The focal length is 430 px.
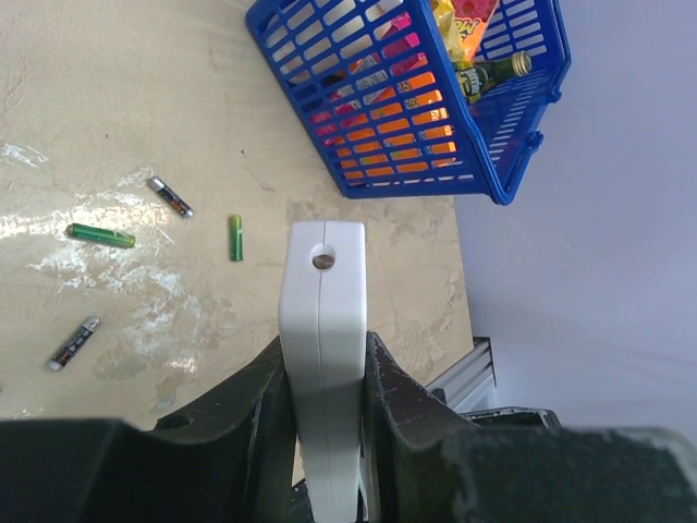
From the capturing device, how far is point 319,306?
0.307ft

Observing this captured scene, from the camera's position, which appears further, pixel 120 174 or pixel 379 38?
pixel 379 38

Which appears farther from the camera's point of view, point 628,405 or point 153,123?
point 628,405

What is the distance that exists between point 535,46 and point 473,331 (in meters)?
0.49

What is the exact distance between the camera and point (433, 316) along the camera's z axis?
2.236ft

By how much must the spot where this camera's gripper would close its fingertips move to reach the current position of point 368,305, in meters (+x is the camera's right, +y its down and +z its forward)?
(0.025, 0.029, 0.410)

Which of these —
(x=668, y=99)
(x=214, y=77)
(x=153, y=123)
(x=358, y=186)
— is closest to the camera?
(x=153, y=123)

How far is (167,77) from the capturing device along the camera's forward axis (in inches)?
14.45

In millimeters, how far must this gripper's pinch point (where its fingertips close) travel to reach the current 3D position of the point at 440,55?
263

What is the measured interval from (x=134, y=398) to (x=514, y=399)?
2.242 feet

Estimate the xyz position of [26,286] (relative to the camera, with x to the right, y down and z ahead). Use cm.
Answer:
(-22.2, 1.4, 28.4)

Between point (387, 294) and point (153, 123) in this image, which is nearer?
point (153, 123)

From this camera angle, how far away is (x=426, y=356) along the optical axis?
0.66 m

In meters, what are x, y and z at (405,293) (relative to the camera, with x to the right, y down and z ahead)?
(0.074, 0.042, 0.625)

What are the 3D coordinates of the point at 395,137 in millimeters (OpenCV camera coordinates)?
(41, -128, 428)

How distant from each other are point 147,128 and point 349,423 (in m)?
0.33

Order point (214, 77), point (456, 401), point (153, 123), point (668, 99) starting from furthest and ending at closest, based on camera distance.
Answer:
point (456, 401) > point (668, 99) > point (214, 77) > point (153, 123)

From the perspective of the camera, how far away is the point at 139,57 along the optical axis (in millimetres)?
351

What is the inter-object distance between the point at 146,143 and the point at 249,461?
0.35 meters

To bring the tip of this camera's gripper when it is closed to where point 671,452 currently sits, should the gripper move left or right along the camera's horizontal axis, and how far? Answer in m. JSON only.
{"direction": "right", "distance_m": 0.032}

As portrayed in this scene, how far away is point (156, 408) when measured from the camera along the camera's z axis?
13.53 inches

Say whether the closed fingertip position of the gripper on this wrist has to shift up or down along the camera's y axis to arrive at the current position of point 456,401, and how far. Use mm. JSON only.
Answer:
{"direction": "down", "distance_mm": 204}

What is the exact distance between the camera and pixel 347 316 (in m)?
0.09

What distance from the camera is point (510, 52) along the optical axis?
25.13 inches

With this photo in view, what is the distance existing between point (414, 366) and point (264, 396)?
1.865 feet

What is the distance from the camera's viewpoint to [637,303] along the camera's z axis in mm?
638

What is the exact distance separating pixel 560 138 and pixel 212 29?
52.7cm
